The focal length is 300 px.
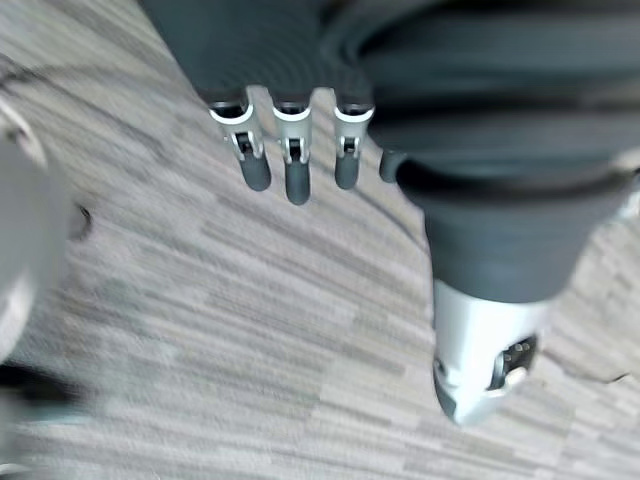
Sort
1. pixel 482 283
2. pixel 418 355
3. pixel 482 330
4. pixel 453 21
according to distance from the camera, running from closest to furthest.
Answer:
1. pixel 453 21
2. pixel 482 283
3. pixel 482 330
4. pixel 418 355

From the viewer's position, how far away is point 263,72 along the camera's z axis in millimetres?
68

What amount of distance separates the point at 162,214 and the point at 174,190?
45mm

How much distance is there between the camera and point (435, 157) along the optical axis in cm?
6.4

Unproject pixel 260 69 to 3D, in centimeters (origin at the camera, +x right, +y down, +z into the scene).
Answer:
(-1.5, -3.9, 6.7)

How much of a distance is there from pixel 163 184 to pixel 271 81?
1.696ft

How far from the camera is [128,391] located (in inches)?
19.85

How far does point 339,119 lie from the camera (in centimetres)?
13.0

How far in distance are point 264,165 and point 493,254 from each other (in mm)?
123

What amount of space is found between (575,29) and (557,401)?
4.376 feet

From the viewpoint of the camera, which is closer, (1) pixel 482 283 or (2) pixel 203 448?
(1) pixel 482 283

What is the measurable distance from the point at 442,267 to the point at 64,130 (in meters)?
0.59

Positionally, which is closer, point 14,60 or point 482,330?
point 482,330

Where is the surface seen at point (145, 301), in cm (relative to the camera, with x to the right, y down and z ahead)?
(-30.9, 8.8, 51.0)

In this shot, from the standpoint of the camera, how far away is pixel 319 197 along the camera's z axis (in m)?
0.64

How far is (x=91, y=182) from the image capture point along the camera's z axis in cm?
46.8

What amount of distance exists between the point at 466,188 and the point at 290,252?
0.56 m

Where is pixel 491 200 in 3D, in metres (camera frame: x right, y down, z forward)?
(0.033, -0.010, 0.062)

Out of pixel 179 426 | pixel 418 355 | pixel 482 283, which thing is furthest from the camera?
pixel 418 355

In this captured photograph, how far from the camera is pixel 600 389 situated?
3.742ft

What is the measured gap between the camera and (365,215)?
2.255 ft

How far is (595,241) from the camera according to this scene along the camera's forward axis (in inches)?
42.71
